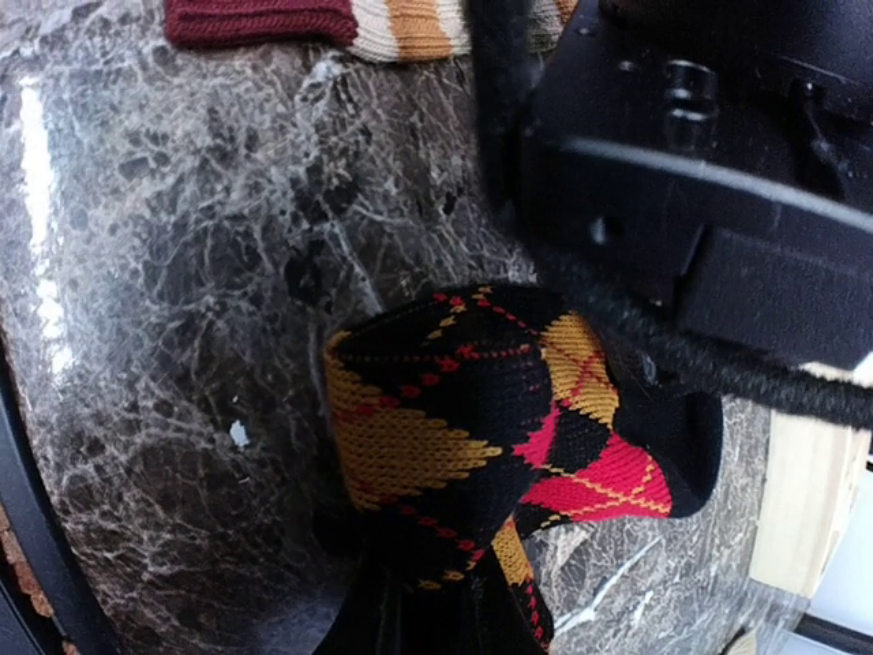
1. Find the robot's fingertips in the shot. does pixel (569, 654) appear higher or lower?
Lower.
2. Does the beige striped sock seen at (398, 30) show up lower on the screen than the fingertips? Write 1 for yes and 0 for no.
0.
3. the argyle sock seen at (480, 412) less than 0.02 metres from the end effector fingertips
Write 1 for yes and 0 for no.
0
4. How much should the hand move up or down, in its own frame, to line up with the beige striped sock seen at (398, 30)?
Up 0.108 metres.
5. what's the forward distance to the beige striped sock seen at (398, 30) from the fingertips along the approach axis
Approximately 0.048 metres.
